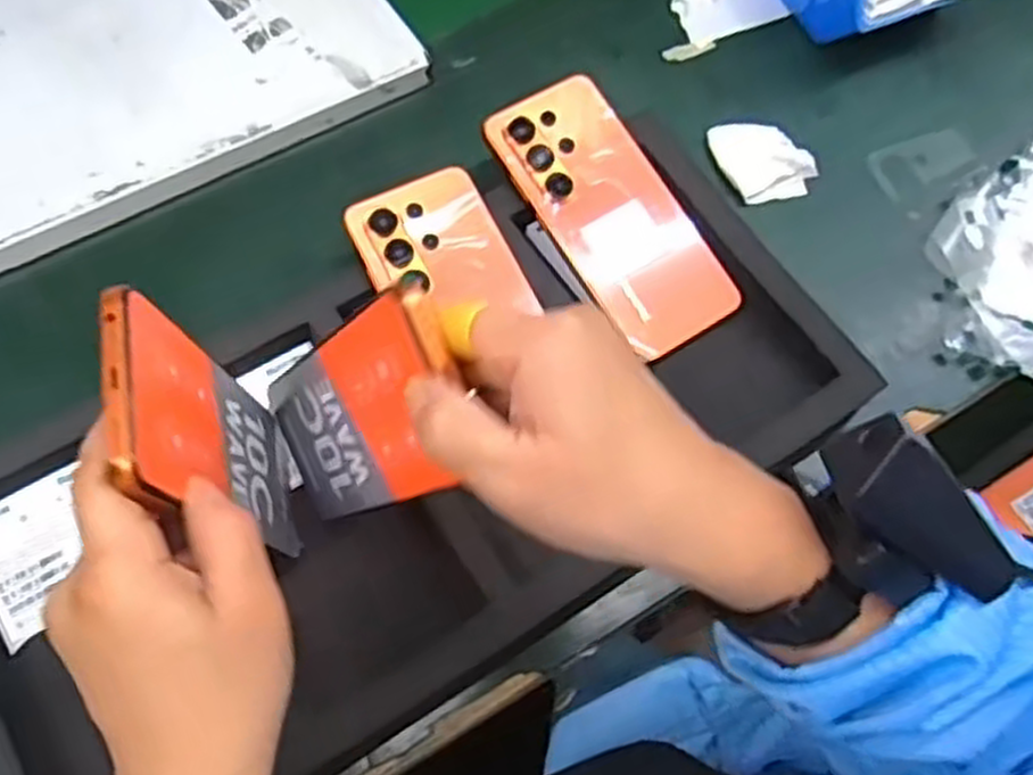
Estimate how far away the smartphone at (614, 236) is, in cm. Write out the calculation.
Edges: (529, 96), (695, 337)
Real size across the line of sight ≈ 17.3 cm
Size in the image = √((695 − 529)² + (337 − 96)²) = 293 px
Focal length ≈ 900 px
Depth = focal length × real size / size in the image = 900 × 17.3 / 293 = 53.1 cm
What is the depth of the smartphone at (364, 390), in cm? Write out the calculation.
Edges: (380, 293), (438, 492)
Real size across the line of sight ≈ 8.9 cm
Size in the image = √((438 − 380)² + (492 − 293)²) = 207 px
Depth = focal length × real size / size in the image = 900 × 8.9 / 207 = 38.7 cm
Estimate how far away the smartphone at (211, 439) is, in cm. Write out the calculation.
Edges: (100, 357), (300, 547)
Real size across the line of sight ≈ 11.7 cm
Size in the image = √((300 − 100)² + (547 − 357)²) = 276 px
Depth = focal length × real size / size in the image = 900 × 11.7 / 276 = 38.2 cm
